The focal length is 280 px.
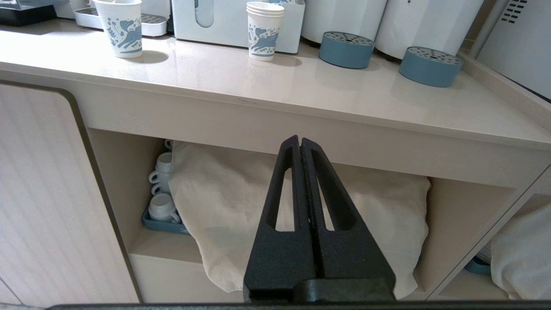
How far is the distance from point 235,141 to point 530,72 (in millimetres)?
678

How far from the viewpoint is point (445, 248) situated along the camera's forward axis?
713 mm

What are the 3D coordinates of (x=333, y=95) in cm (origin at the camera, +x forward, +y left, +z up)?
(49.6, -9.9, 10.6)

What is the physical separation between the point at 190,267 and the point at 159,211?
0.17 meters

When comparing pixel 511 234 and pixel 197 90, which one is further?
pixel 511 234

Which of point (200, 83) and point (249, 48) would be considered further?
point (249, 48)

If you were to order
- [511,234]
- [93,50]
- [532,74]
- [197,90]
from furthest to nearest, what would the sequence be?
[511,234], [532,74], [93,50], [197,90]

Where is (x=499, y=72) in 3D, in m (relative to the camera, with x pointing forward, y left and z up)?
(0.724, -0.568, 0.215)

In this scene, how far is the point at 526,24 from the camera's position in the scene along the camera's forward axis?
0.66 meters

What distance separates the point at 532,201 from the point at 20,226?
4.068ft

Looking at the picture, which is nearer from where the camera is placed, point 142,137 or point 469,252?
point 469,252

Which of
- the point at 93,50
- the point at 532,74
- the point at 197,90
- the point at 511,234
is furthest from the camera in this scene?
the point at 511,234

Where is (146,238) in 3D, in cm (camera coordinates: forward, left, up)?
(77.5, 35.6, -22.4)

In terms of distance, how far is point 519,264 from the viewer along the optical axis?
0.77 metres

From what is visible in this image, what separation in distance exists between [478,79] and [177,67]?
685 mm

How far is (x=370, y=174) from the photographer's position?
30.15 inches

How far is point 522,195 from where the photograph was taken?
53.2cm

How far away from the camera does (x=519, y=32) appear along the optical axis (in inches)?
26.61

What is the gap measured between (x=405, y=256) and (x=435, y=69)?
0.48 meters

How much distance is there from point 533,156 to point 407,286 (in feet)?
1.48

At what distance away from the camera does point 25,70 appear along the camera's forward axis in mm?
439

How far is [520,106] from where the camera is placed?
54.8 centimetres

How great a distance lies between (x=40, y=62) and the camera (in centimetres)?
44.9
